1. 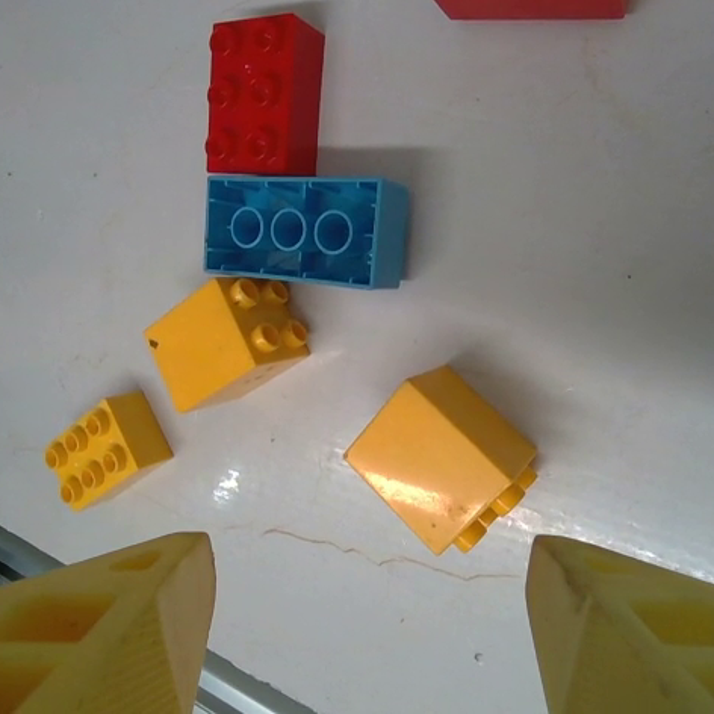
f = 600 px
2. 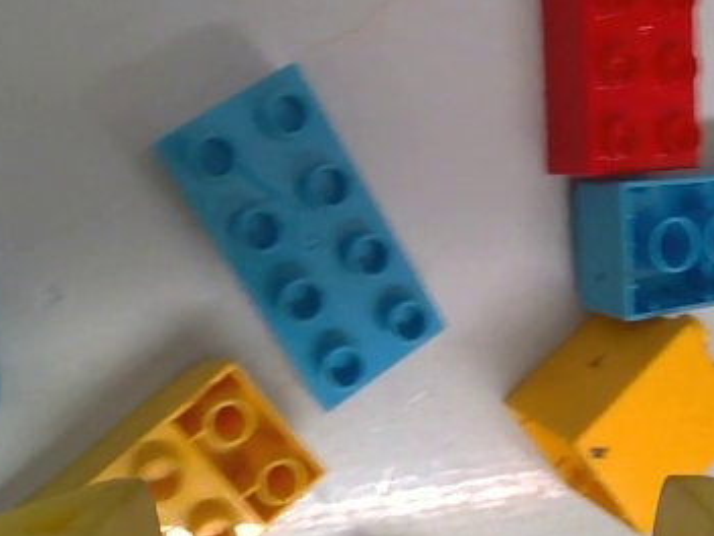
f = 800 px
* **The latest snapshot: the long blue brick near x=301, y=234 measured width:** 3.0 centimetres
